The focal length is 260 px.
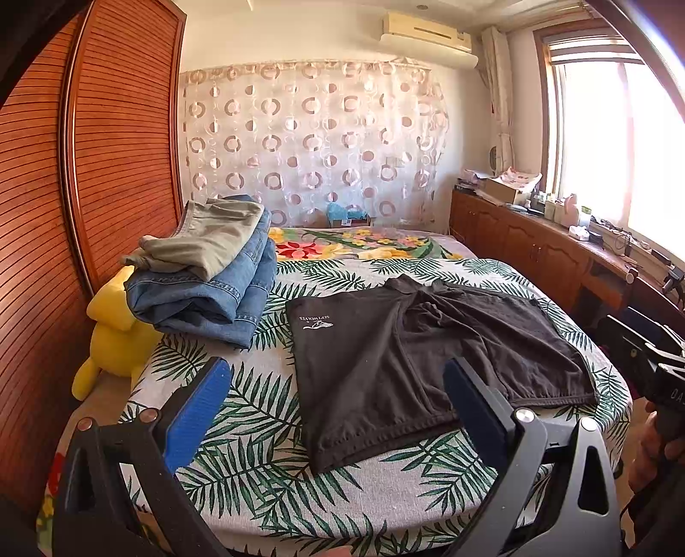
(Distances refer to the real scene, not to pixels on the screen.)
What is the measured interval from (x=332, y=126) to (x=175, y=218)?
4.420 feet

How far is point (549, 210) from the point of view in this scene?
132.6 cm

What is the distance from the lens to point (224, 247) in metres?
0.302

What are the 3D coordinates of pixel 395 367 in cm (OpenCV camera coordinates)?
(6.2, 8.3, 26.4)

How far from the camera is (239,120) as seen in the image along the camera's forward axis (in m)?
1.641

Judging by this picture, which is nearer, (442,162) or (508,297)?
(508,297)

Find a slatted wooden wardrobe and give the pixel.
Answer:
(64, 214)

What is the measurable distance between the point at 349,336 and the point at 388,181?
1940 millimetres

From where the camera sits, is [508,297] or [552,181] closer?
[508,297]

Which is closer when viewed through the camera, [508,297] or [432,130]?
[508,297]

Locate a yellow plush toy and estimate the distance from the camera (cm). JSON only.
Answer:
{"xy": [116, 334], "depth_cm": 39.6}

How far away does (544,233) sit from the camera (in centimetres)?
114.8

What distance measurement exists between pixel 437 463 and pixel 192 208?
467 mm

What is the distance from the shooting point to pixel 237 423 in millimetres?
206

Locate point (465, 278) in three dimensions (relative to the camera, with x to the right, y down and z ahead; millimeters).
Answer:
(241, -17, 453)

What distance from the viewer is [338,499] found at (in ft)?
0.493

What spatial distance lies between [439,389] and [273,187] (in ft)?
6.547

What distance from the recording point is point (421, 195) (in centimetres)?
203.9

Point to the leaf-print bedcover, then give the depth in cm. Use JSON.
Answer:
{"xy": [257, 454], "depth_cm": 18.1}

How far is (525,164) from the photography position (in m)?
1.529
